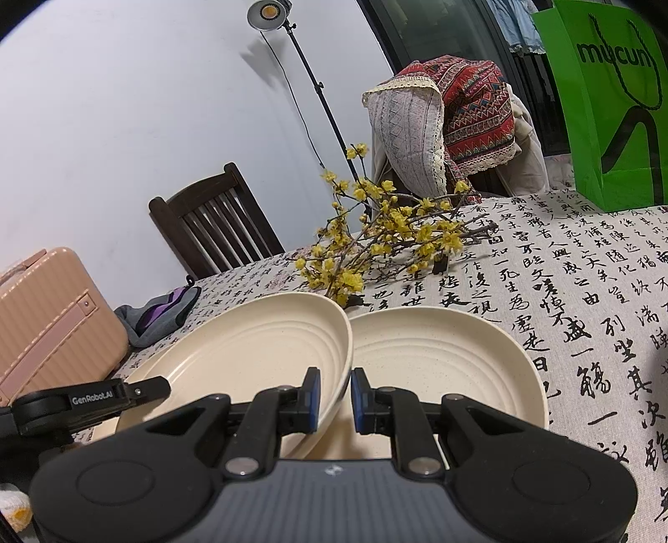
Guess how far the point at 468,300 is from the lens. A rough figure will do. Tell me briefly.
Roughly 26cm from the viewpoint.

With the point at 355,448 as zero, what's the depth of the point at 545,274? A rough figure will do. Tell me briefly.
About 7cm further away.

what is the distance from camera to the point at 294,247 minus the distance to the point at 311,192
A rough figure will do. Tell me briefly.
Roughly -24cm.

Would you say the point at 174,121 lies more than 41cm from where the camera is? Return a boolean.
True

